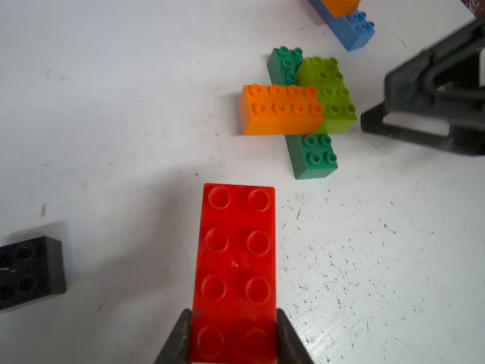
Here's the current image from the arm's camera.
Q: If a photographer sorted just the red lego brick at (x=234, y=319) and the dark green brick at (x=313, y=157) into near and far layers, would the red lego brick at (x=234, y=319) go in the foreground or the background?
A: the foreground
Q: Does the square black brick at (x=20, y=268) come before or after the image centre in a right-to-left scan?
A: after
Q: Tap the dark green brick at (x=313, y=157) on its right side, camera view. Does the dark green brick at (x=313, y=157) end up closer or farther, relative to the red lego brick at (x=234, y=319)?
A: closer
Q: If pixel size alone were used to judge real size, would that method overestimate or underestimate the square black brick at (x=20, y=268) relative to the dark green brick at (x=313, y=157)?
A: overestimate
Q: If the dark green brick at (x=313, y=157) were nudged slightly to the right in the image, would the gap between it and the square black brick at (x=20, y=268) in the photo shrink?
A: no
Q: If someone wrongly assumed the red lego brick at (x=234, y=319) and the square black brick at (x=20, y=268) were equally far from the camera, would they overestimate or underestimate how big the red lego brick at (x=234, y=319) is compared with the square black brick at (x=20, y=268)?
A: overestimate
